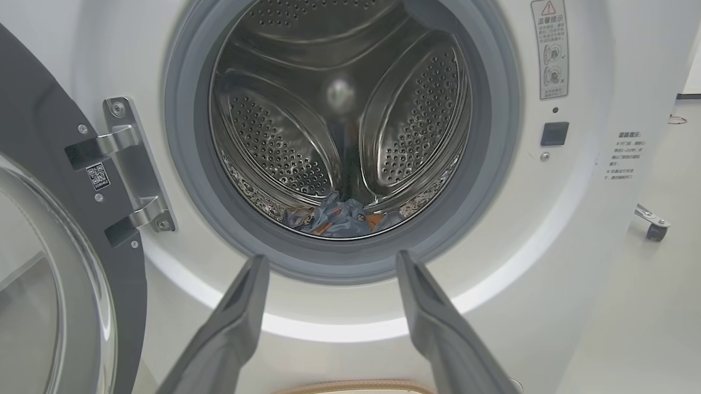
Question: Let me know the depth of point [430, 258]. Measure in m.
Answer: approx. 0.379 m

Question: Camera-to-point [121, 30] range? Measure in m.
Answer: approx. 0.273 m

Question: Where along the depth axis is point [273, 237], counting from the camera? Measure in m.
Answer: approx. 0.378 m

Question: Camera distance of point [466, 29]? Measure in m.
Answer: approx. 0.280 m

Question: Now find how far point [171, 30] is from point [127, 75]. Measure in m.
Answer: approx. 0.060 m

